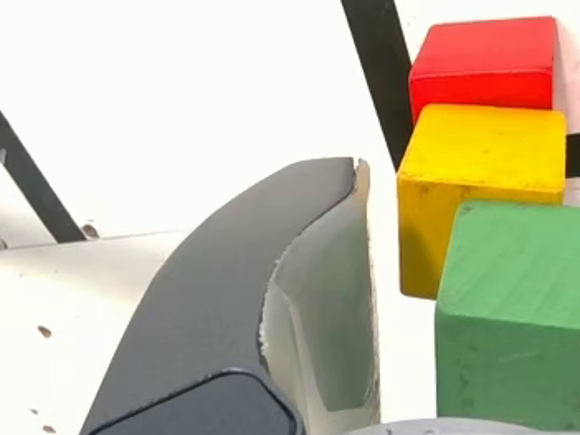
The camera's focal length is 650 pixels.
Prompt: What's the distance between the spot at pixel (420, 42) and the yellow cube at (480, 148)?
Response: ~7.3 cm

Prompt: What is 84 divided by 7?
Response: It's 12

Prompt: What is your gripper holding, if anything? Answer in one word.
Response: Nothing

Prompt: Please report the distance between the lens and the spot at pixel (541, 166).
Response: ~14.5 cm

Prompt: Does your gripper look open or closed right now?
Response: Open, as far as visible

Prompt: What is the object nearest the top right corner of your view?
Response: It is a red block.

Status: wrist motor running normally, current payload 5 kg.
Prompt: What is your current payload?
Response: My current payload is 5 kg.

